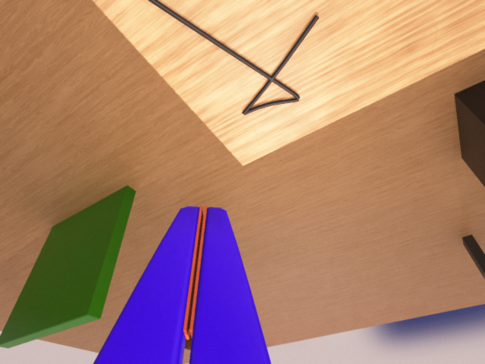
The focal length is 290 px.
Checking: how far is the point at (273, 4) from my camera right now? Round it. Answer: The distance from the camera to the point at (273, 4) comes out to 28 centimeters.
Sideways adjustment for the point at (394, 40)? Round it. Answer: To line the gripper up with the point at (394, 40), it needs to move 17 centimeters to the right.
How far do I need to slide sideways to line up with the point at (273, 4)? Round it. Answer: The side-to-side move that centers the gripper on the point at (273, 4) is 4 centimeters to the right.
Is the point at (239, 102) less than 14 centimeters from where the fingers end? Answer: No
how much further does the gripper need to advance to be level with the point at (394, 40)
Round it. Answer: Moving straight along its axis, the tool tip reaches the level of the point at (394, 40) after 27 centimeters.
